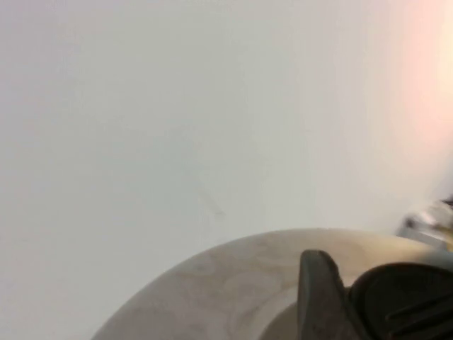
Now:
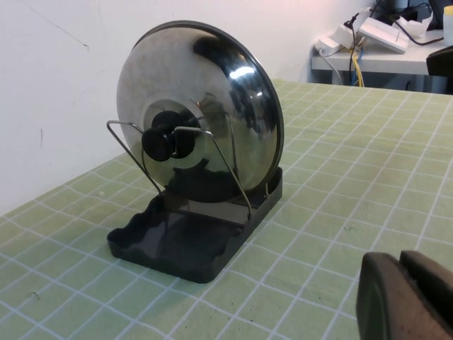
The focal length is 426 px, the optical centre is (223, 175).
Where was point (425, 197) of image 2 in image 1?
out of view
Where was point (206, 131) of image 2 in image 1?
out of view
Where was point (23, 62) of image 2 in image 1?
[165, 244]
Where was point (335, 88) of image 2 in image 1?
hidden
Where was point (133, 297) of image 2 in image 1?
out of view
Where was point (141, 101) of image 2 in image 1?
out of view
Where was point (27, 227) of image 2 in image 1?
out of view
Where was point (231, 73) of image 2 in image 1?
out of view
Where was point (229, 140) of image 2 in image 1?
out of view
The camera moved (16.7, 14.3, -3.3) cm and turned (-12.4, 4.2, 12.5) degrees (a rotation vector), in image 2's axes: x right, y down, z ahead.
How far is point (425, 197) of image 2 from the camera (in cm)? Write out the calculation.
Same point in image 1: out of view, so can't triangulate
Estimated depth ≈ 54.4 cm
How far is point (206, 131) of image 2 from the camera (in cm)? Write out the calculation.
Same point in image 1: out of view, so can't triangulate
Estimated depth ≈ 44.0 cm
